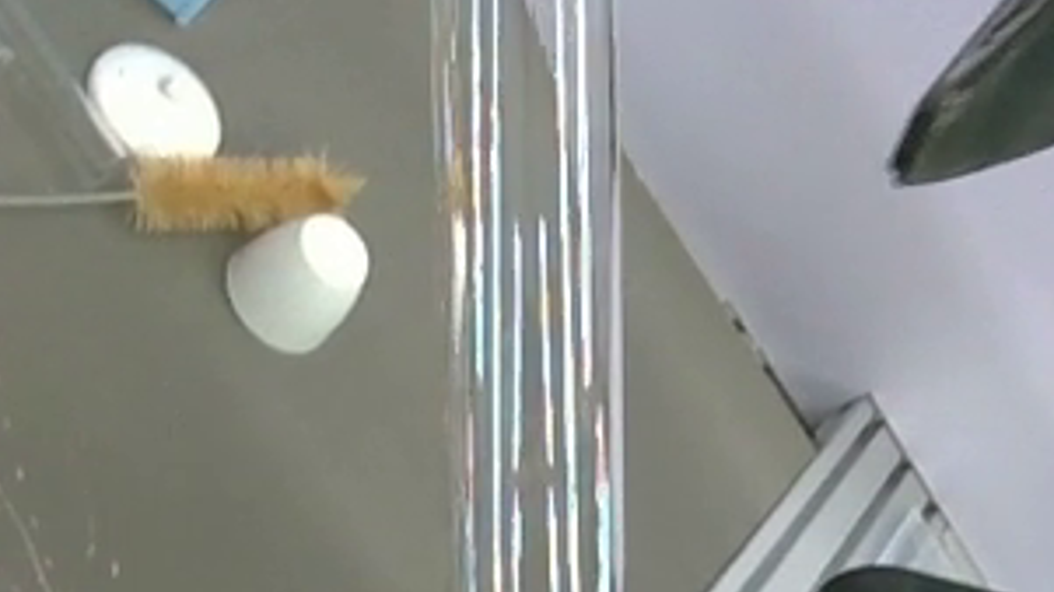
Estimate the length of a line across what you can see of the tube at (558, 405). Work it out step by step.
Real size ~ 1.6 cm
Opposite edges: (454, 407), (618, 404)
Apparent size = sqrt((618 - 454)**2 + (407 - 404)**2) = 164 px
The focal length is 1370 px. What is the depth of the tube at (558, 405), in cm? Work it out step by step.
Distance = focal length * real size / apparent size = 1370 * 1.6 / 164 = 13.4 cm
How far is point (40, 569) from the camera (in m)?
0.403
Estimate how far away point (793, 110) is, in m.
0.720
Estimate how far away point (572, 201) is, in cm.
12.6
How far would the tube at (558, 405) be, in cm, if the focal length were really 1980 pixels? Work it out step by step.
Distance = focal length * real size / apparent size = 1980 * 1.6 / 164 = 19.3 cm
